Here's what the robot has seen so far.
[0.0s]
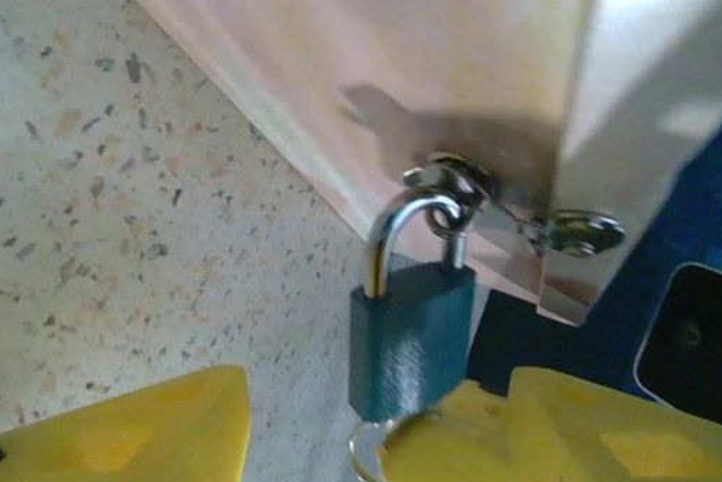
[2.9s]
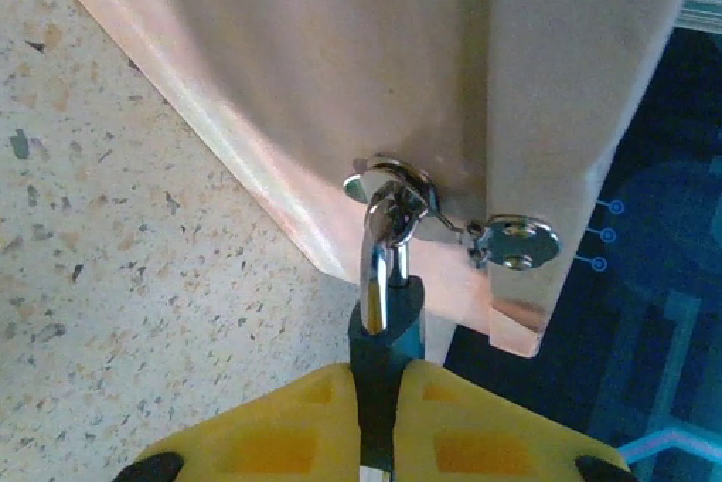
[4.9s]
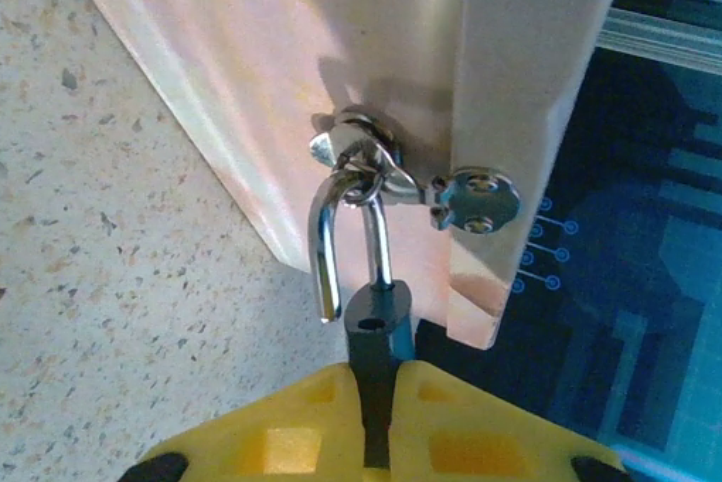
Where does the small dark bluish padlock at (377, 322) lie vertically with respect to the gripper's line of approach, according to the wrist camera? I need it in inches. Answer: up 0.6 in
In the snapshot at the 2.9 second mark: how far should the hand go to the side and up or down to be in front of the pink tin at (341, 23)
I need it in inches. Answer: left 0.2 in and up 2.4 in
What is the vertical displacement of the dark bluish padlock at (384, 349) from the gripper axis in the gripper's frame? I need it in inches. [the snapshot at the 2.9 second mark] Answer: up 0.5 in
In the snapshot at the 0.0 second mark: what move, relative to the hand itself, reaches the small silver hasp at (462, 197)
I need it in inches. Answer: right 0.5 in, up 1.3 in and forward 0.3 in
